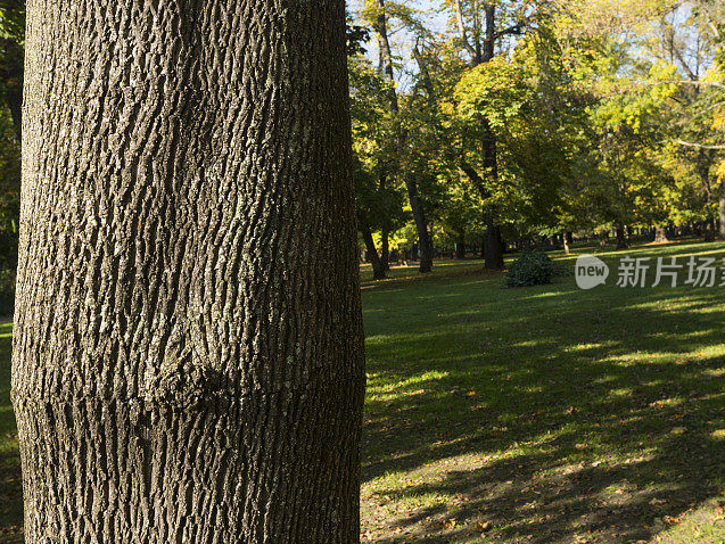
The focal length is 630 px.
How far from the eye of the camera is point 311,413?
1.94 meters

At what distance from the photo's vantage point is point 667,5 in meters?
20.5

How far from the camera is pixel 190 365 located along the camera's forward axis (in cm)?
182

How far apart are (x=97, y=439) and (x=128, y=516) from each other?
0.81 ft

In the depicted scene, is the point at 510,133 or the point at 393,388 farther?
the point at 510,133

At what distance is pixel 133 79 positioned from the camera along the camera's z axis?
1850 millimetres

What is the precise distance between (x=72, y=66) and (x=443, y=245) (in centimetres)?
5596

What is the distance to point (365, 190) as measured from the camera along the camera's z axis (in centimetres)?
2895

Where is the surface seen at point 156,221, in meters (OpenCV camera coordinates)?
(-0.60, -0.15, 1.85)

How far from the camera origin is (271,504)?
189cm

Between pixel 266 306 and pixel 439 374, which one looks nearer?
pixel 266 306

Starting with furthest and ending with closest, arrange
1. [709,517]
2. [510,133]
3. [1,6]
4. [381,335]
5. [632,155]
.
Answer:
[632,155]
[510,133]
[381,335]
[1,6]
[709,517]

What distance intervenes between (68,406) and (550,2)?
1179 inches

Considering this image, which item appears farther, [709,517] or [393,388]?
[393,388]

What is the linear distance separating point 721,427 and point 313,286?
6.25 metres

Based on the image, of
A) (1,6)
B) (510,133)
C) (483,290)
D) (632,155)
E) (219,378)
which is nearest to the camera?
(219,378)

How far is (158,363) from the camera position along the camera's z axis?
72.0 inches

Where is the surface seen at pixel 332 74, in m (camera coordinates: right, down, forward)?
(-0.10, -0.65, 2.07)

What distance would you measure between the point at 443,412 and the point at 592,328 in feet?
20.0

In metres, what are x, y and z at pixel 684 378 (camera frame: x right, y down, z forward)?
(4.37, 1.44, 8.49)

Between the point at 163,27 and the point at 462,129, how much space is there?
25916 mm

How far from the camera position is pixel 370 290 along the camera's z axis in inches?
1031

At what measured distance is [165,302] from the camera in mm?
1850
